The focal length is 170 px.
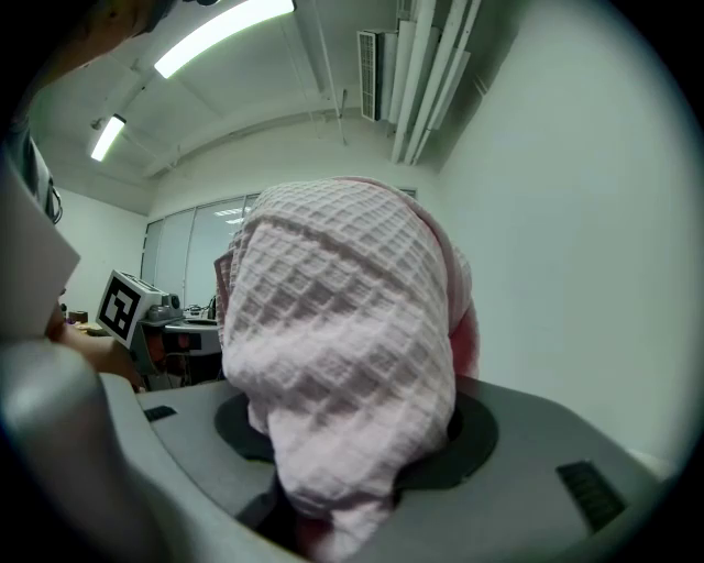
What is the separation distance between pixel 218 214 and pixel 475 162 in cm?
302.9

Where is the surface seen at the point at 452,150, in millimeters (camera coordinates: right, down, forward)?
(975, -1302, 1238)

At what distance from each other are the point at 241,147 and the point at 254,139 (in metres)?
0.254

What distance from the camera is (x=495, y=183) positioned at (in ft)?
2.526

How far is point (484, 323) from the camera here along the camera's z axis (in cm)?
90.6

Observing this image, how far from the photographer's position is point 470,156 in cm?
98.6

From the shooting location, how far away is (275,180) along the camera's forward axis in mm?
1818

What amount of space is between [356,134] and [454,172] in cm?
136.3

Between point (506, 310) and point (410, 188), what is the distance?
1.556 metres

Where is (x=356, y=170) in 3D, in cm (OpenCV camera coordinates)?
(3.6, -130.4, 174.1)

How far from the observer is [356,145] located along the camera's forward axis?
174.7 centimetres

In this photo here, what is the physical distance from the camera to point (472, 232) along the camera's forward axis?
1.084m

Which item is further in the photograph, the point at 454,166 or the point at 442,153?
the point at 442,153

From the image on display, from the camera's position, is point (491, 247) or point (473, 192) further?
point (473, 192)

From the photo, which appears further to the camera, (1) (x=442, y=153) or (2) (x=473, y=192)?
(1) (x=442, y=153)

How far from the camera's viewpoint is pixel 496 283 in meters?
0.825

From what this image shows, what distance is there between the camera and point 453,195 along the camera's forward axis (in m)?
1.333

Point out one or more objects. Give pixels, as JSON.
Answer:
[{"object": "towel", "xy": [341, 353]}]
